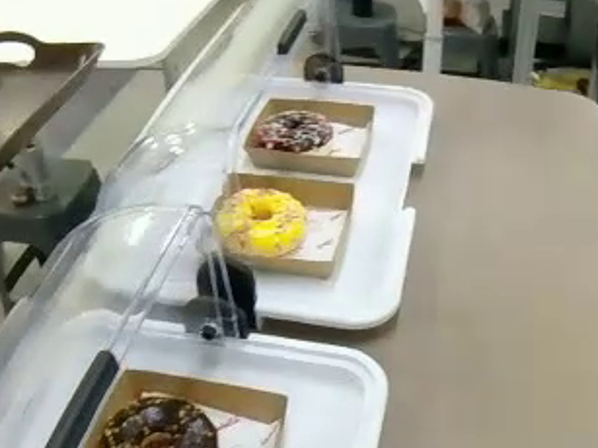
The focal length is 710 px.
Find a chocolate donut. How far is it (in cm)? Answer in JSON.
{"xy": [158, 447], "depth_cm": 52.1}
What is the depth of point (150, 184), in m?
0.518
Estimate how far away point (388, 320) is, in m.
0.653
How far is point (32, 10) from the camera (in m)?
1.312
